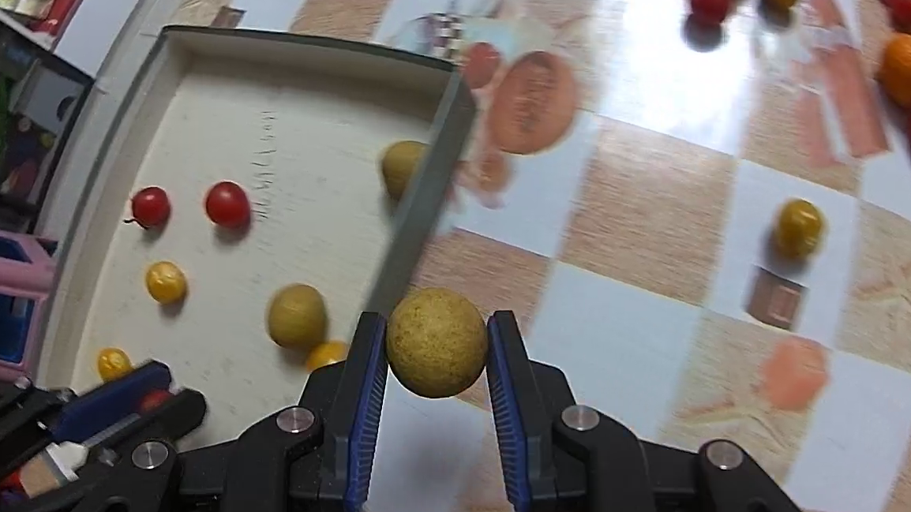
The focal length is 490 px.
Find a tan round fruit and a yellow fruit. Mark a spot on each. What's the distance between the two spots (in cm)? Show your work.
Tan round fruit: at (435, 341), depth ~ 11.1 cm
Yellow fruit: at (167, 285), depth ~ 22.1 cm
Gap across the image ~ 13.8 cm
Depth gap = 22.1 - 11.1 = 11.0 cm
Straight-line distance = sqrt(gap across the image**2 + depth gap**2) = sqrt(13.8**2 + 11.0**2) = 17.6 cm
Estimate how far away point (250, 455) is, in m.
0.069
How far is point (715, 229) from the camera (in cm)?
17.2
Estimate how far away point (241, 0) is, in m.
0.296
